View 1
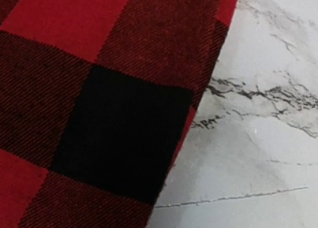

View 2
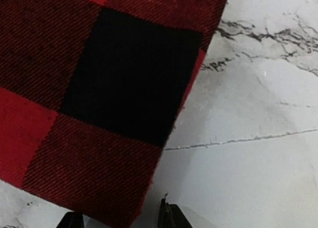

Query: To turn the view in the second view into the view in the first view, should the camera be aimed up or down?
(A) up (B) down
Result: A
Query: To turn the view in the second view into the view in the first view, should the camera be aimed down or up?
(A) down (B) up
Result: B
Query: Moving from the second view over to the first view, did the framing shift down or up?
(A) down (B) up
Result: B
